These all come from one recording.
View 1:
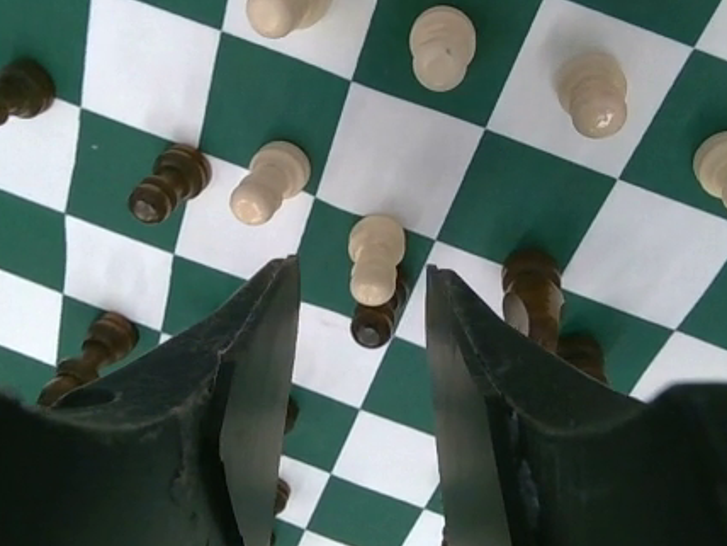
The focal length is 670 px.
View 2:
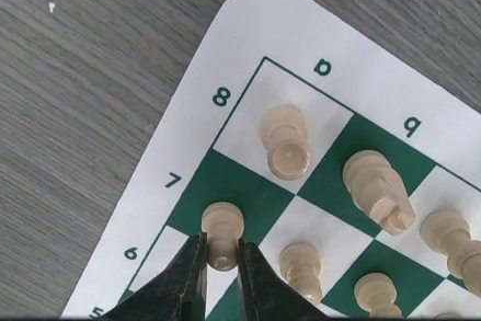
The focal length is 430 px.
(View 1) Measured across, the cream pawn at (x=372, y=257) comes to 14 millimetres.
